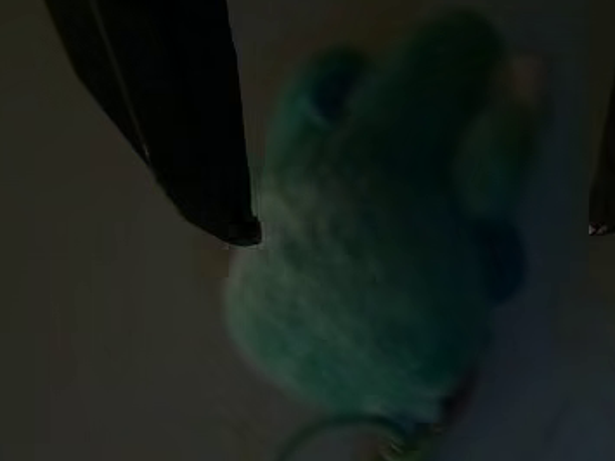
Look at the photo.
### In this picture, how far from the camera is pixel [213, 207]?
9.7 cm

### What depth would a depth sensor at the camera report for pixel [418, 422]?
19.4 cm

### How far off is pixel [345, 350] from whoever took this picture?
15.8 cm

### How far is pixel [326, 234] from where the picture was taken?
15.7 cm

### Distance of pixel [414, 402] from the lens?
16.5 cm

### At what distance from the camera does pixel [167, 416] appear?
21.4 cm

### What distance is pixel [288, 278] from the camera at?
15.9 cm

